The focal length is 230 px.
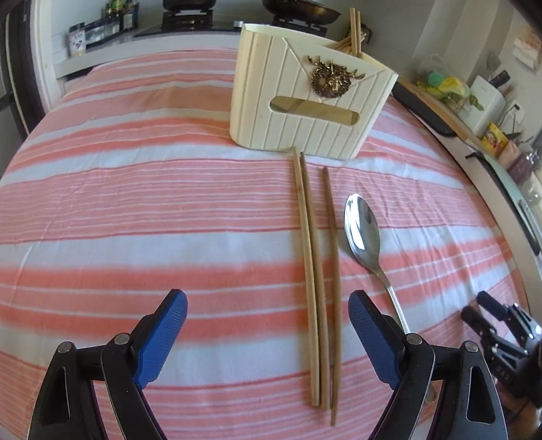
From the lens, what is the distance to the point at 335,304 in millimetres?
150

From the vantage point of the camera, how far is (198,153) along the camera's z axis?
0.21 meters

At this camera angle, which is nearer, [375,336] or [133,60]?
[375,336]

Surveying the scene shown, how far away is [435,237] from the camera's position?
0.729 ft

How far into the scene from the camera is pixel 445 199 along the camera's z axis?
0.28 meters

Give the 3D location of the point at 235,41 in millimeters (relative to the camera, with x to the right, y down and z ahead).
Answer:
(-91, -489, 467)

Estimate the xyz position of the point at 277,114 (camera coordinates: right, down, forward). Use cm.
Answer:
(0.7, -10.2, 20.2)

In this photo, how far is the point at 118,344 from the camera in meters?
0.06

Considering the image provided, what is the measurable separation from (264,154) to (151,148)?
12.1 cm

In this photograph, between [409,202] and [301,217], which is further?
[409,202]

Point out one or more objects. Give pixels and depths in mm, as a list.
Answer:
- striped cloth (122, 194): 167 mm
- chopsticks (318, 282): 157 mm
- cream holder (305, 110): 201 mm
- spoon (363, 234): 178 mm

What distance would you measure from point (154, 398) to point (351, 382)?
12.8 centimetres

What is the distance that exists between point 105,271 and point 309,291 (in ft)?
0.49

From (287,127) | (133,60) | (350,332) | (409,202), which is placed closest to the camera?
(350,332)

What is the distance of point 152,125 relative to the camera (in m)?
0.23

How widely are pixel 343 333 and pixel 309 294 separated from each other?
0.125 feet

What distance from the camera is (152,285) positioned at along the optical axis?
0.13 m

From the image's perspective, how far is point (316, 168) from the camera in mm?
236
